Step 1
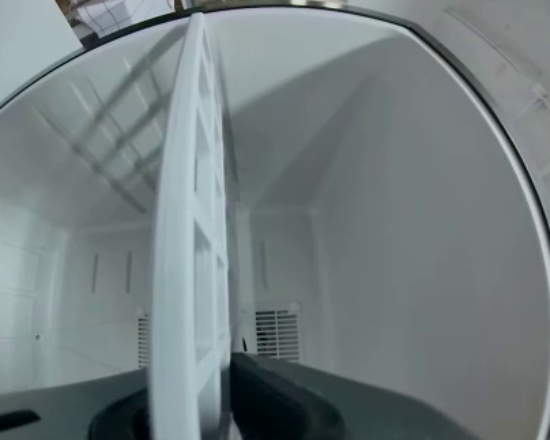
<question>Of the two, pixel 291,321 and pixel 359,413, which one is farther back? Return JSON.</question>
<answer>{"estimate": "pixel 291,321"}</answer>
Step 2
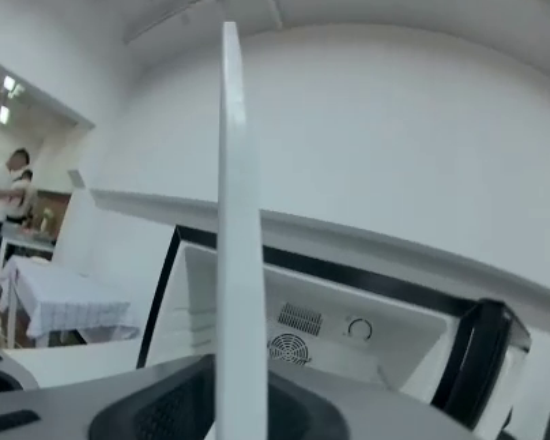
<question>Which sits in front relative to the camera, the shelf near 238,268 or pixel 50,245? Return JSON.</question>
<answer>{"estimate": "shelf near 238,268"}</answer>
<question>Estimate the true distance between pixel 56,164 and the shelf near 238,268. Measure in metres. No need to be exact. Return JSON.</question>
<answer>{"estimate_m": 4.02}</answer>
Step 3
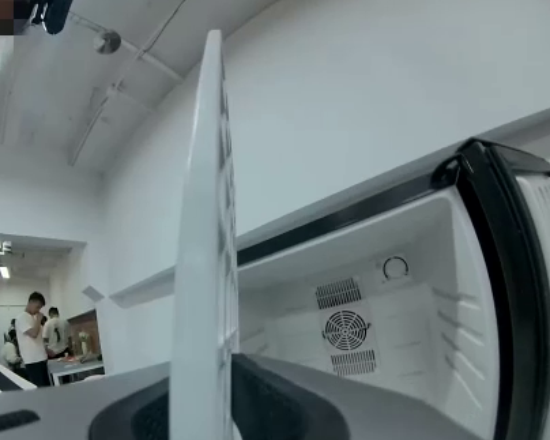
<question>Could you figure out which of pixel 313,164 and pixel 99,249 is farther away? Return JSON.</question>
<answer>{"estimate": "pixel 99,249"}</answer>
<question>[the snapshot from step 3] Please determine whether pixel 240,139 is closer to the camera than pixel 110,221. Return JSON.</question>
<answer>{"estimate": true}</answer>
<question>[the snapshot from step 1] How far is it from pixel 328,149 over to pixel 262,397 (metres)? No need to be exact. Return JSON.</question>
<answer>{"estimate_m": 0.17}</answer>
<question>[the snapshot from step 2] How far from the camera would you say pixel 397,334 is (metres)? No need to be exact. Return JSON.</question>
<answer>{"estimate_m": 0.30}</answer>
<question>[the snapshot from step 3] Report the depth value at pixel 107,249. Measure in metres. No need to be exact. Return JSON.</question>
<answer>{"estimate_m": 2.00}</answer>
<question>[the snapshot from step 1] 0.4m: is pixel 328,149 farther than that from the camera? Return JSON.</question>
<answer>{"estimate": false}</answer>
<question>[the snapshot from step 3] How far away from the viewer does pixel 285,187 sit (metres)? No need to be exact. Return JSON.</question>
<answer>{"estimate_m": 1.03}</answer>
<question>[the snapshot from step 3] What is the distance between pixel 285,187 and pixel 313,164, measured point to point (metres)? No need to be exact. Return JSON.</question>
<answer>{"estimate_m": 0.17}</answer>
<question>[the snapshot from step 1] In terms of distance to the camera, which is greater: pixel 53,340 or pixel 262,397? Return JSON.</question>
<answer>{"estimate": "pixel 53,340"}</answer>
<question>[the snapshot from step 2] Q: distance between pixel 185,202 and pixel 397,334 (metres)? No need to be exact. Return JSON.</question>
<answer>{"estimate_m": 1.34}</answer>
